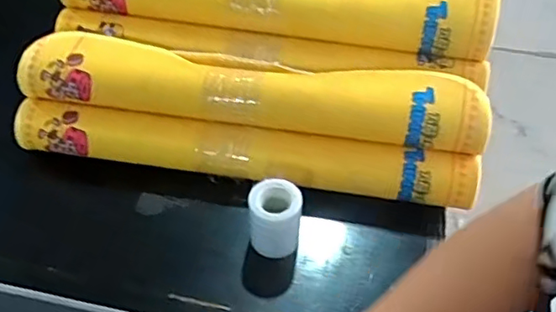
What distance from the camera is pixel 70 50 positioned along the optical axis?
2.113 ft

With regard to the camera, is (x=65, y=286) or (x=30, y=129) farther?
(x=30, y=129)

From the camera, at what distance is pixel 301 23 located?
0.663m

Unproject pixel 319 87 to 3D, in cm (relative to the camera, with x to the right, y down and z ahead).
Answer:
(4.5, -7.4, 61.9)

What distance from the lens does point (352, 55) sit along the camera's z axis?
65.3 cm

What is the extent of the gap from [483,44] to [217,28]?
1.002 feet

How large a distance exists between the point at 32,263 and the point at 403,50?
46.4 cm

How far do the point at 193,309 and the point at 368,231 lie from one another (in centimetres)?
20.6

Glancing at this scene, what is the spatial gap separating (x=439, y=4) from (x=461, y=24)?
0.032 m

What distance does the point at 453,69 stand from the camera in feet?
2.103

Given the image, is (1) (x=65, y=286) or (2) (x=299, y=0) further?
(2) (x=299, y=0)

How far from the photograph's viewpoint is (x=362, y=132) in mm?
616

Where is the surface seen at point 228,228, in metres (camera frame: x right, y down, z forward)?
(-0.054, 0.078, 0.615)

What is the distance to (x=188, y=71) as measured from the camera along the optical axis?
2.099 ft

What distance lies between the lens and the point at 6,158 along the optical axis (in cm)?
71.4

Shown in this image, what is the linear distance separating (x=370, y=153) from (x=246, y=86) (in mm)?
153

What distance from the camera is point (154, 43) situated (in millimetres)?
693

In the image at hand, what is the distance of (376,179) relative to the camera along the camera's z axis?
610mm

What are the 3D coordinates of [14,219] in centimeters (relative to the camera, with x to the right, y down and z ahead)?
(-29.4, 7.1, 63.6)

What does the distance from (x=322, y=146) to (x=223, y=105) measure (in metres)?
0.118

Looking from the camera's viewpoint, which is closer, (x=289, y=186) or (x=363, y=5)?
(x=289, y=186)
